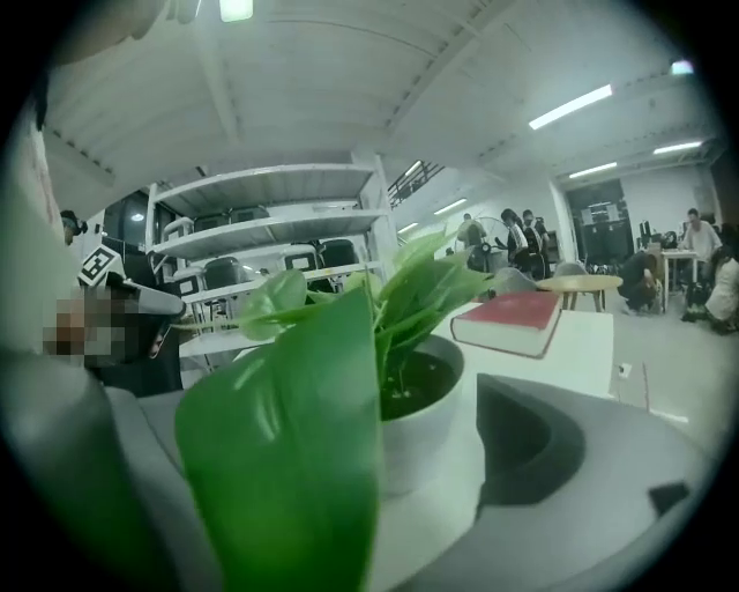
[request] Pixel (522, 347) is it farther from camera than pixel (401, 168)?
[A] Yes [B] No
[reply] [B]
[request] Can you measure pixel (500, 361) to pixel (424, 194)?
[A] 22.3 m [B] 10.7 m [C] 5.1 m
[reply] [C]
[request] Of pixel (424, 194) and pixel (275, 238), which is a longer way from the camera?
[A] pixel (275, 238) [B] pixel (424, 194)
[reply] [B]
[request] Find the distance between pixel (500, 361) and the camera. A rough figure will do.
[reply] 0.2 m
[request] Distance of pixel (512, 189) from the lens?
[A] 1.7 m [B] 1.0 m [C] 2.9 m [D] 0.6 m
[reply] [C]
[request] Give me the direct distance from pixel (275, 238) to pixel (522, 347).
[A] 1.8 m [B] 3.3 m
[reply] [A]
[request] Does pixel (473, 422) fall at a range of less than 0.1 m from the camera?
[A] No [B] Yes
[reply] [A]
